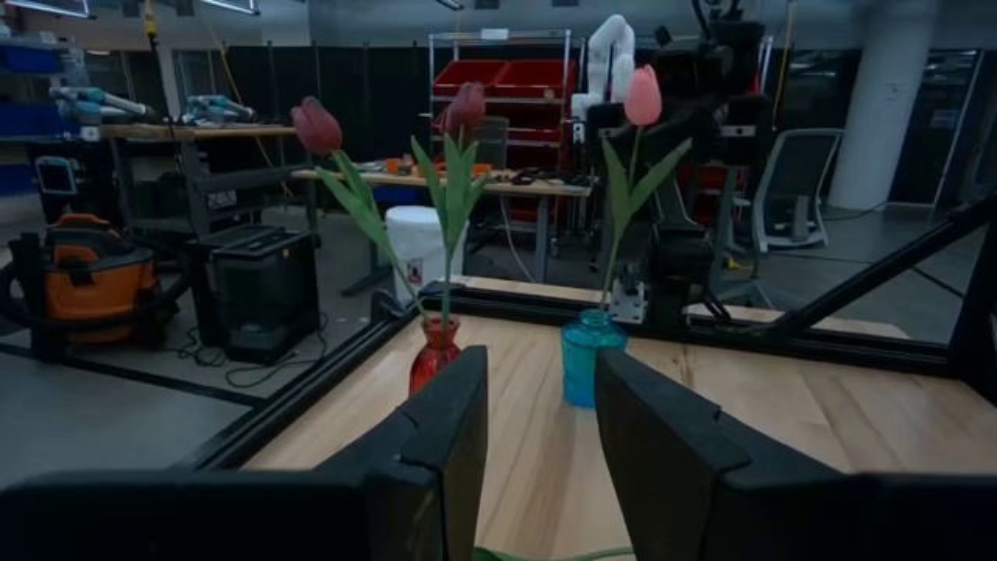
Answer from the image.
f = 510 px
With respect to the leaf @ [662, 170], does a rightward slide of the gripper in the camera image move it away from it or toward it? Toward it
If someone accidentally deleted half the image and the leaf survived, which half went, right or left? Left
